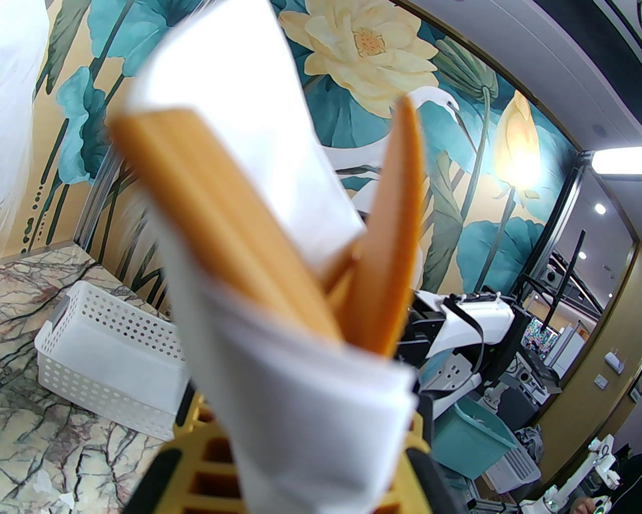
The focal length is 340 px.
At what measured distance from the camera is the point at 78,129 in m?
0.556

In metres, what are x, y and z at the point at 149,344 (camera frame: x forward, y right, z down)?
(0.557, -0.262, 0.178)

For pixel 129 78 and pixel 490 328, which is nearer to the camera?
pixel 490 328

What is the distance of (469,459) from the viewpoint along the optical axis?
0.668 metres

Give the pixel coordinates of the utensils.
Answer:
[396, 240]

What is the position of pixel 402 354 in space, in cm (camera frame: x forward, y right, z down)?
(26.2, 9.4, 9.1)

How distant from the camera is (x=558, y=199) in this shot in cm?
63.6

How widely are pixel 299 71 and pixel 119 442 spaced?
2.554 ft

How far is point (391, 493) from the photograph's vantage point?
46mm

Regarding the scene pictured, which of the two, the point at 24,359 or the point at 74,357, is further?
the point at 74,357

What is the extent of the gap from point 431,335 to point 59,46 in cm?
67.3

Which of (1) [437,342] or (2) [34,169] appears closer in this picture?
(1) [437,342]

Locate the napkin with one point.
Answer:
(281, 362)

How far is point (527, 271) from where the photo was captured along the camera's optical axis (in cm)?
66.2

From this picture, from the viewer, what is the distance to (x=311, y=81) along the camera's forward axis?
2.216ft

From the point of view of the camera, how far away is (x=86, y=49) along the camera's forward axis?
1.420ft

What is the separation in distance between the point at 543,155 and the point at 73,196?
3.825ft

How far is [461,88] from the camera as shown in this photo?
2.096 ft

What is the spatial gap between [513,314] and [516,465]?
1.040 metres
